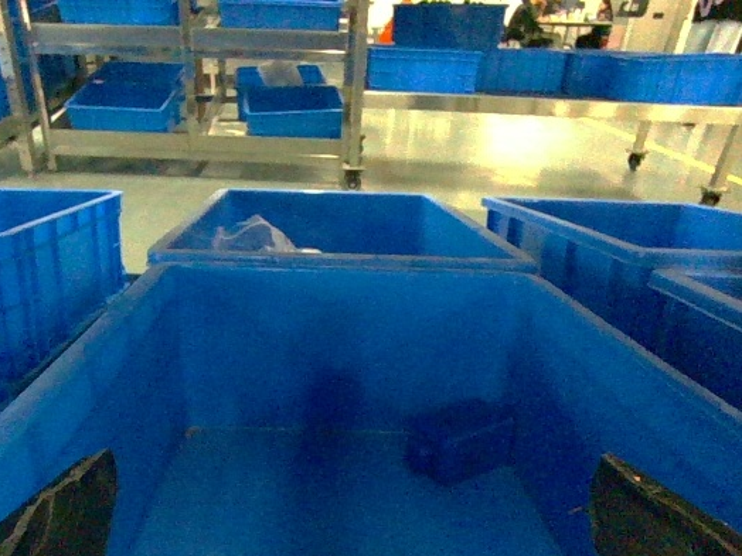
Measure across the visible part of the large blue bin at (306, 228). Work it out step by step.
Physical span: about 34.0 cm
Edge pixels: (179, 226), (488, 232)
Apparent span = sqrt((488 - 179)^2 + (232 - 226)^2) = 309 px
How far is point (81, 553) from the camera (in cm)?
8.9
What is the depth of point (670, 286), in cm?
46.6
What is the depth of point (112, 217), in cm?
90.5
